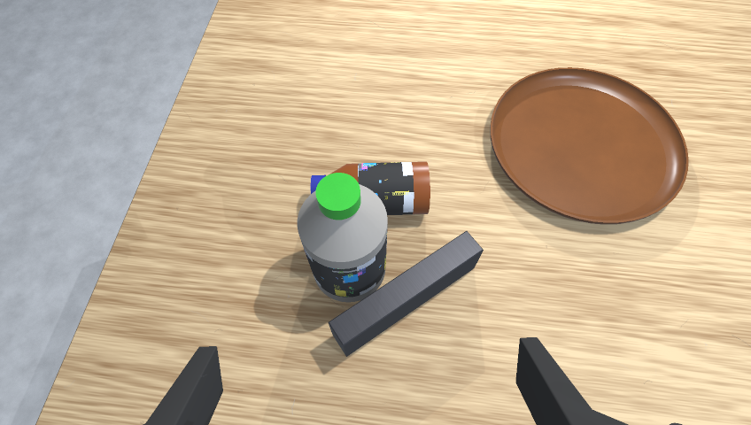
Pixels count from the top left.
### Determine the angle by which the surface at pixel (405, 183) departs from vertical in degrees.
69

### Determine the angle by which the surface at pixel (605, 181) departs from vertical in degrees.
90

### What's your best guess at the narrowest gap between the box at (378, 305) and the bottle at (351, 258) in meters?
0.011

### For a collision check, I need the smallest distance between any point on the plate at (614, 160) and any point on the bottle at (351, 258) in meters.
0.146

